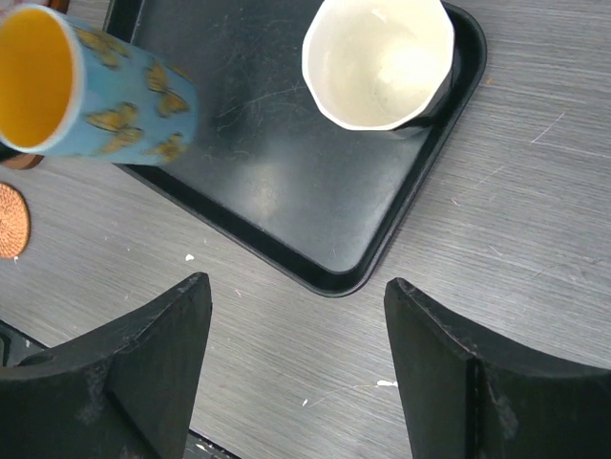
Input: Distance from camera to the woven coaster at pixel [2, 220]: does it exceed 100 centimeters? True or false?
Output: false
Input: Distance from camera to the black tray at pixel [287, 182]: does it exceed 50 centimeters? True or false?
Output: false
Input: Distance from camera to the surface at [219, 91]: does it exceed 70 centimeters? True or false?
Output: false
Input: Distance from camera to the surface at [225, 410]: does it exceed 100 centimeters? True or false?
Output: false
Input: Distance from camera to the surface at [595, 293]: does it exceed 10 centimeters? True or false?
Output: true
Input: Distance from camera to the surface at [586, 349]: does it exceed 16 centimeters? True or false?
Output: true
Input: Where along the depth axis is the surface at [266, 118], counting from the camera? Use a full sentence.
Output: The distance between the camera and the surface at [266, 118] comes out to 38 centimeters.
Input: Looking at this photo, what's the depth of the surface at [30, 292]? Use a full sentence.
Output: The depth of the surface at [30, 292] is 53 centimeters.
